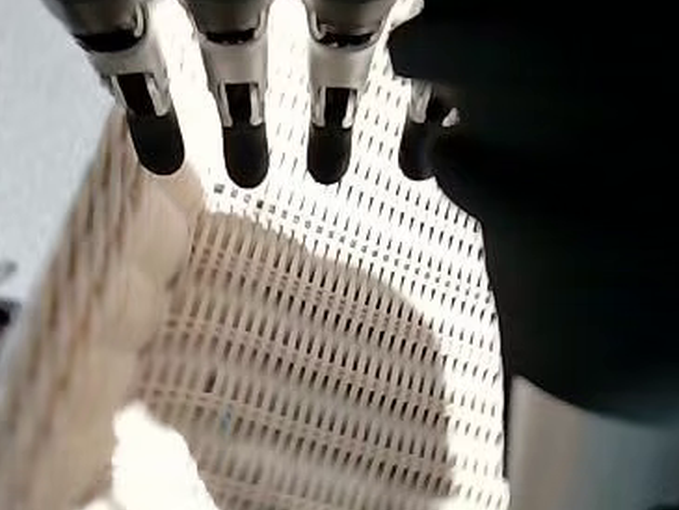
Q1. Compare the depth of the surface at <518, 436> and the surface at <25, 134>. Which is farther?
A: the surface at <25, 134>
B: the surface at <518, 436>
A1. A

Q2. the depth at the surface at <79, 436>?
A: 10.6 inches
B: 3.1 inches
C: 5.8 inches
A2. C

Q3. how much deeper in the frame is the surface at <307, 440> than the surface at <121, 378>
A: 0.8 inches
B: 2.3 inches
C: 1.3 inches
A3. C

Q4. Report the depth value at the surface at <397, 417>.
A: 38.9 inches
B: 8.8 inches
C: 18.5 inches
A4. B

Q5. please estimate depth for the surface at <391, 205>
A: 5.2 inches
B: 9.9 inches
A5. B

Q6. I need the actual distance from the surface at <25, 134> to the surface at <121, 378>, not the on-screen one.
A: 9.9 inches
B: 17.6 inches
C: 31.2 inches
A6. B

